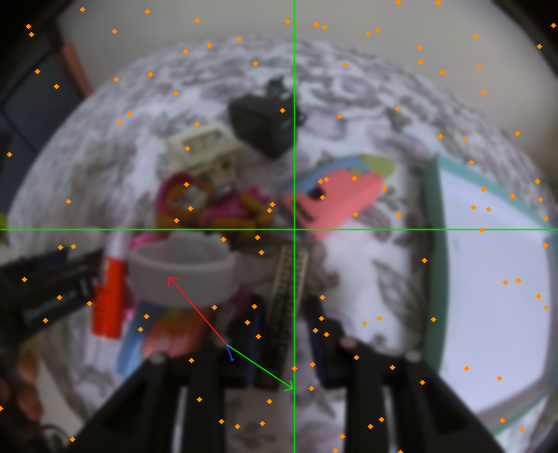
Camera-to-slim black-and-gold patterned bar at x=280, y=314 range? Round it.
11 cm.
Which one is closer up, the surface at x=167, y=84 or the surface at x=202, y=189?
The surface at x=202, y=189.
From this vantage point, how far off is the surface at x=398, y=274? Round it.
13 cm.
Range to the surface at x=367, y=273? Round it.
13 cm.
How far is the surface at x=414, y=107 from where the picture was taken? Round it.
19 cm.
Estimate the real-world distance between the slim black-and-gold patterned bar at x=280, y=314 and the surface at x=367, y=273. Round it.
6 cm.
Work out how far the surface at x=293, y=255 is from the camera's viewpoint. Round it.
12 cm.
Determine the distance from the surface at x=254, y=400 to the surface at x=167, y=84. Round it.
41 cm.
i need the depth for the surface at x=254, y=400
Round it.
10 cm.
